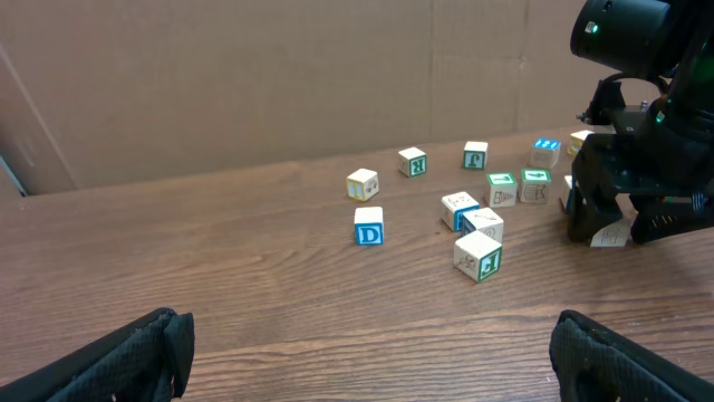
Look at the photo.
Right or left: which direction should I push the letter cube at pixel 476,249 to widen its gap from the photo's centre line?
Right.
Imagine arms parked at each side of the frame. Which arm, left or right, would need to stretch less to reach the letter cube at pixel 476,249?
Right.
From the camera's view, does the blue-faced cube at pixel 460,202 add to the count of things on the gripper's left side?
No.
